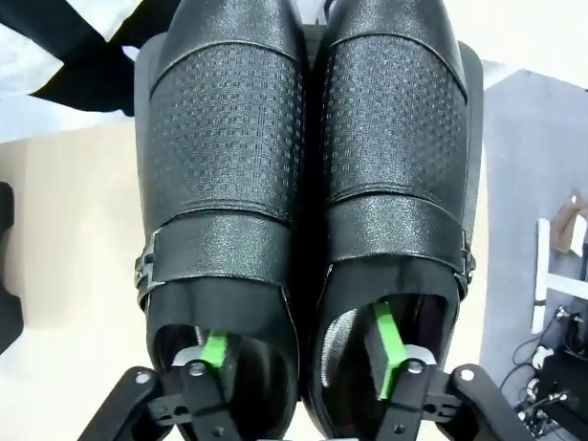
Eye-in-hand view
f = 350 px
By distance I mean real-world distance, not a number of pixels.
- distance from pixel (56,395) to pixel (272,150): 38.3 centimetres
- pixel (272,150) observed depth: 11.7 centimetres
- larger camera distance pixel (72,117) or pixel (165,320): Pixel (72,117)
- pixel (451,248) depth: 11.1 centimetres
- farthest of pixel (50,410) and pixel (75,120): Pixel (75,120)
- pixel (56,395) camera depth: 29.0 centimetres
- Euclidean pixel (75,120)–pixel (50,410): 104.5 centimetres
